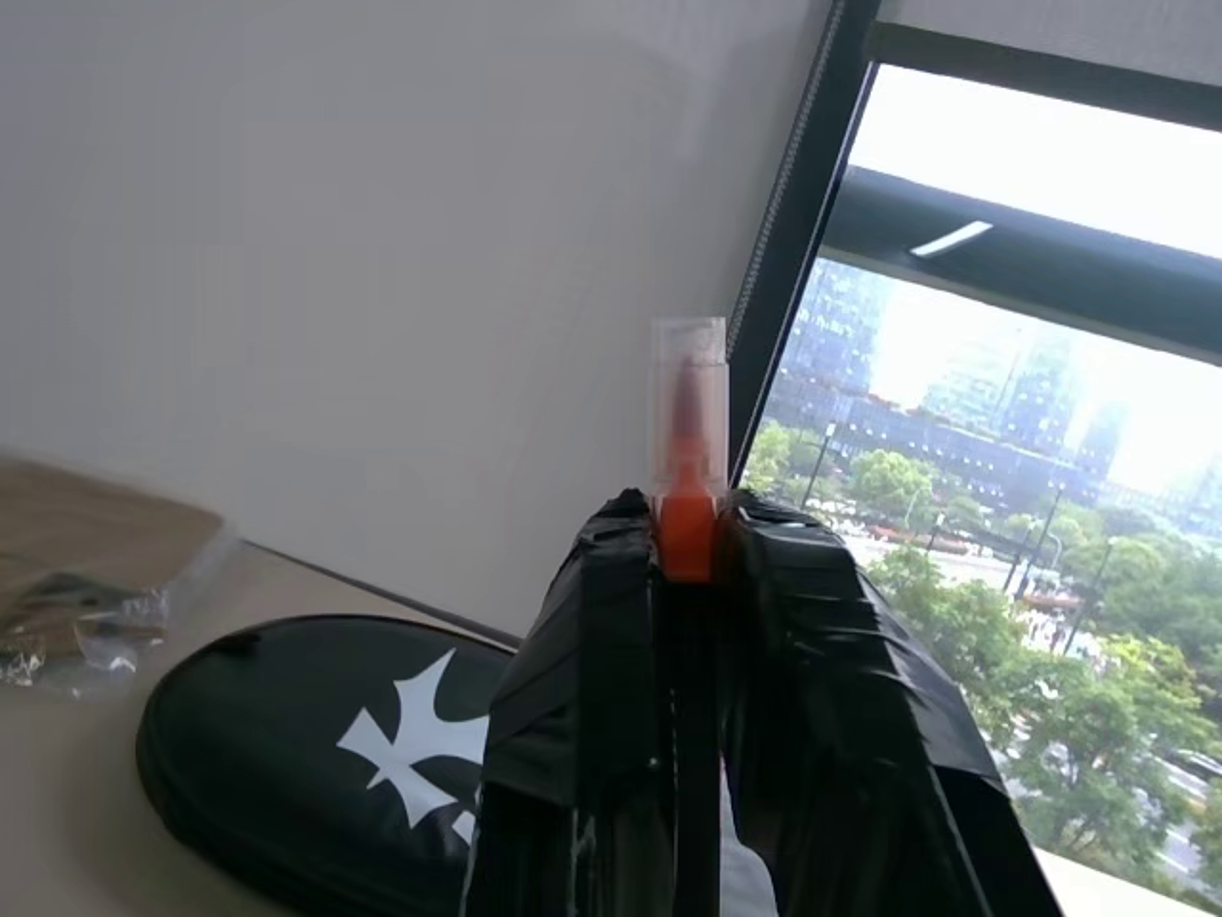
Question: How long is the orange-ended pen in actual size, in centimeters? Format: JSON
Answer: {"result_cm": 3.1}

